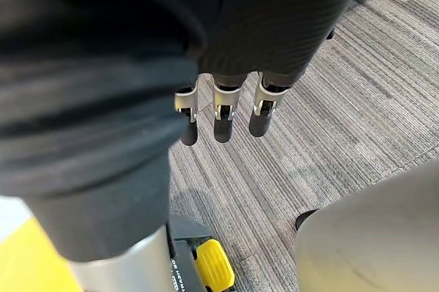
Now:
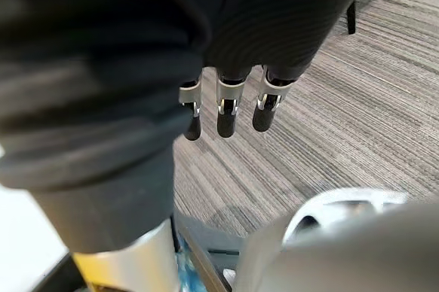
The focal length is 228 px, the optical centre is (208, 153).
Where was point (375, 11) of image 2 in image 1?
[356, 18]
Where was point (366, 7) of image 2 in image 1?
[349, 13]
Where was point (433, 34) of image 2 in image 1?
[398, 55]
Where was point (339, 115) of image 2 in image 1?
[295, 120]
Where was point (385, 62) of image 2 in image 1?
[348, 75]
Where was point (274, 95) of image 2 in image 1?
on the gripper
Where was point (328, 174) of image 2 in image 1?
[271, 172]
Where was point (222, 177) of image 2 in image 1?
[188, 158]
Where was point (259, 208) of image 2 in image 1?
[212, 190]
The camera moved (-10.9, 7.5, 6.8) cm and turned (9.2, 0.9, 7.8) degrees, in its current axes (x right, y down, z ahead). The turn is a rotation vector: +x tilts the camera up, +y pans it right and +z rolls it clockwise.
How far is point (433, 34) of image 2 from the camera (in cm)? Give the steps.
In image 1: (398, 55)
Lens distortion: too large to triangulate
Depth ≈ 53.3 cm
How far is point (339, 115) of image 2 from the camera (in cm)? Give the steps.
In image 1: (295, 120)
Lens distortion: small
Corrected for the turn = (295, 120) rotated by (-9.2, -0.9, -7.8) degrees = (287, 146)
Disparity in x = 287 - 339 = -52 px
Pixels from centre = 287 - 208 = 79 px
Depth = (focal length · move right - pixels from centre · move ahead) / disparity = (228 · (-10.9) - 79 · 6.8) / (-52) = (-2485.2 - 537.2) / (-52) = -3022.4 / (-52) = 58.1 cm
